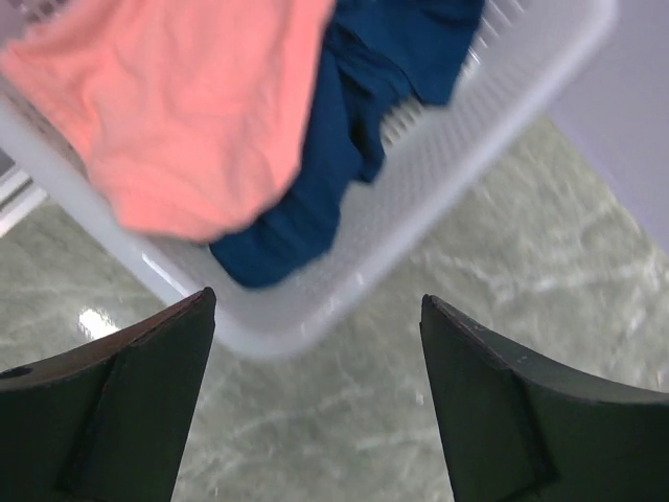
[request] Ignoring the half of the frame that the part of the white laundry basket seen at column 533, row 44 is missing from, which half remains to look at, right or left?
a. left b. right
[reply] b
[request] Should a person facing the camera turn left to look at the pink cloth seen at column 180, row 98?
a. yes b. no
[reply] b
